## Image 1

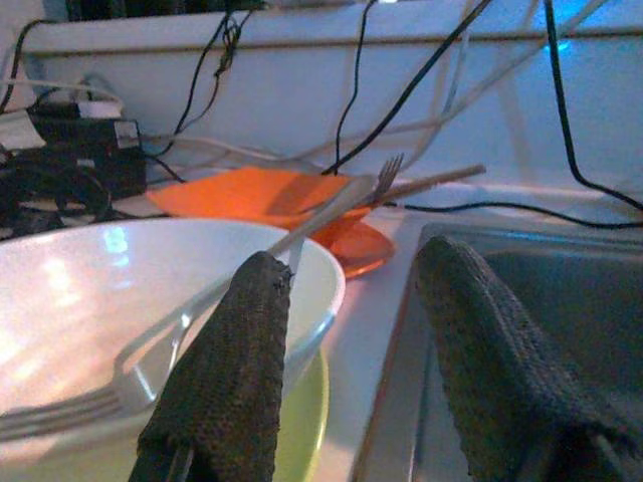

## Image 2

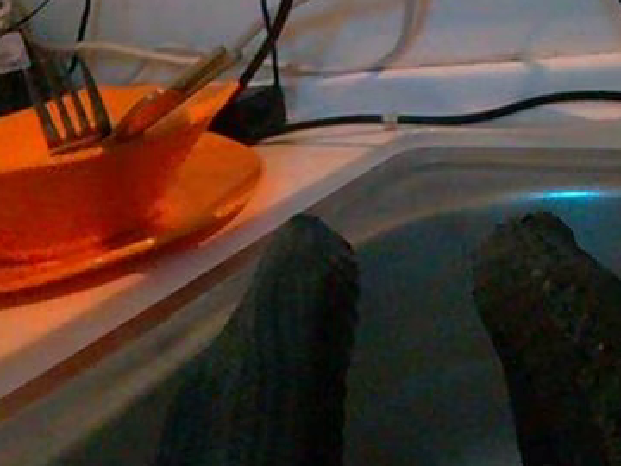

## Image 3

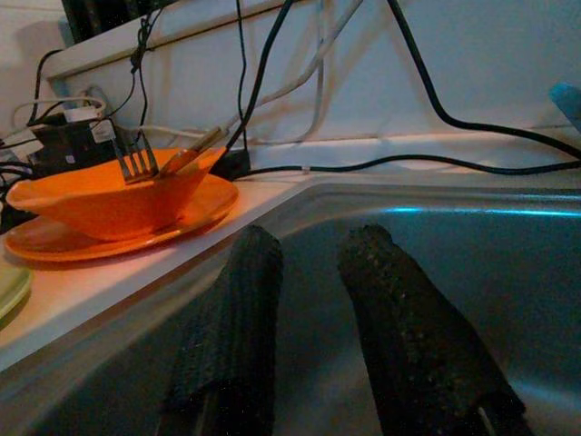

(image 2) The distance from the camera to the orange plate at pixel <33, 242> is 0.339 meters.
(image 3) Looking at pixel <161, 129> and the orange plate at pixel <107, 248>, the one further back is pixel <161, 129>.
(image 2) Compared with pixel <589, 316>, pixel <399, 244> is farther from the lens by 0.252 meters.
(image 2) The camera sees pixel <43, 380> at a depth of 0.252 meters.
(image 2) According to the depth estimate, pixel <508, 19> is 0.401 meters from the camera.
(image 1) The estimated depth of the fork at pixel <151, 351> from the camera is 0.179 meters.
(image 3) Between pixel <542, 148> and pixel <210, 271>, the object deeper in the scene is pixel <542, 148>.
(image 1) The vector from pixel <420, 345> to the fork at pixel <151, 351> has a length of 0.152 meters.
